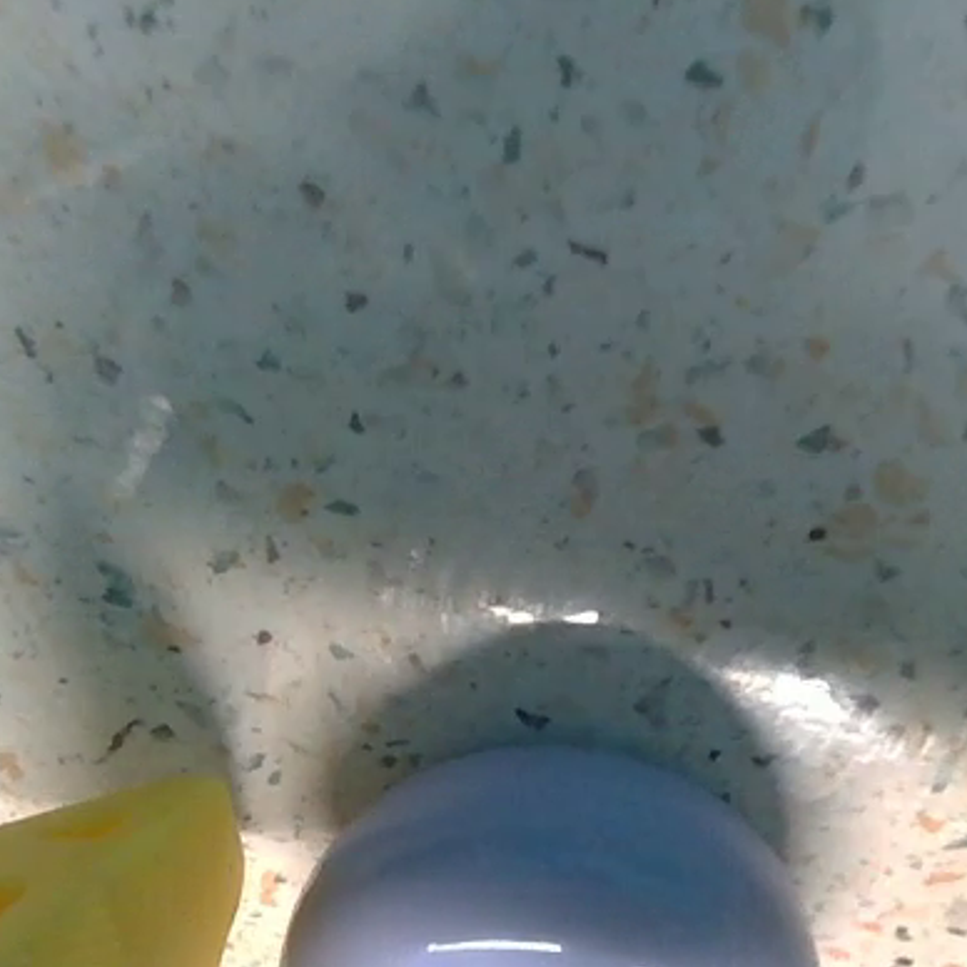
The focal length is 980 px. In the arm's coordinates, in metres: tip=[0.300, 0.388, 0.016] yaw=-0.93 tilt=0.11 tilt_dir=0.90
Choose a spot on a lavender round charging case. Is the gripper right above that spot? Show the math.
Lavender round charging case: pixel (549, 915)
Where the gripper would land: (628, 825)
Offset right in the picture ≈ -0.006 m
Offset up in the picture ≈ 0.002 m
Picture right, in the arm's axes = (cos(yaw), sin(yaw)) = (cos(-0.93), sin(-0.93)) = (0.598, -0.802)
Picture up, in the arm's axes = (-sin(yaw), cos(yaw)) = (0.802, 0.598)
Move = offset right × picture right + offset up × picture up = -0.006 × (0.598, -0.802) + 0.002 × (0.802, 0.598) = (-0.002, 0.006) m
New position = tip + move = (0.300, 0.388) + (-0.002, 0.006) = (0.298, 0.394) m
Length of the move = √((-0.002)² + 0.006²) = 0.006 m
Lined up (within 0.02 m)? 0.006 < 0.02, so yes
